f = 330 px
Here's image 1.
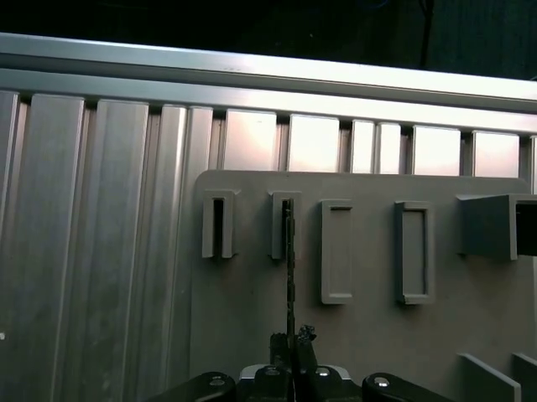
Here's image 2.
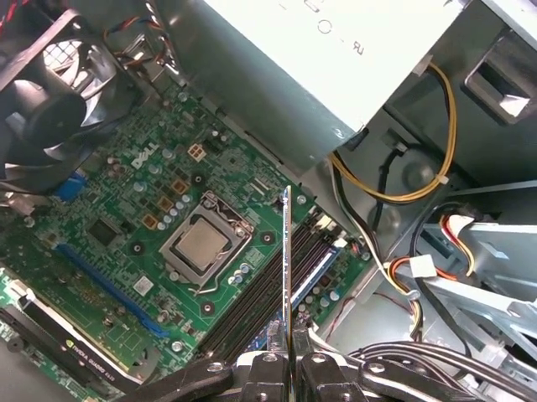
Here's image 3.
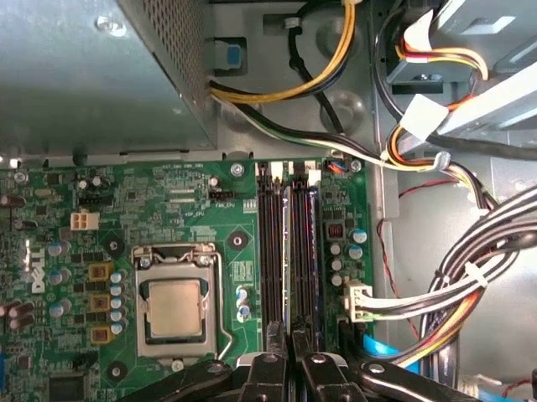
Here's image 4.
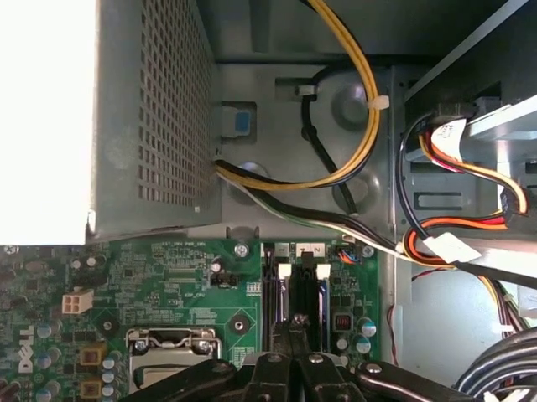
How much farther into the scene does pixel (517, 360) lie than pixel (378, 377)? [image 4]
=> 40 mm
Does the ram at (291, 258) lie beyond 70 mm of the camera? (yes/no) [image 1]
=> Yes
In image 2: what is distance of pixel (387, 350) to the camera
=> 231 mm
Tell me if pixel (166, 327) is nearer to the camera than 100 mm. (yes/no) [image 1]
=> No
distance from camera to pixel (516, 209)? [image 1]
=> 172 mm
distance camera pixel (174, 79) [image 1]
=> 204 mm
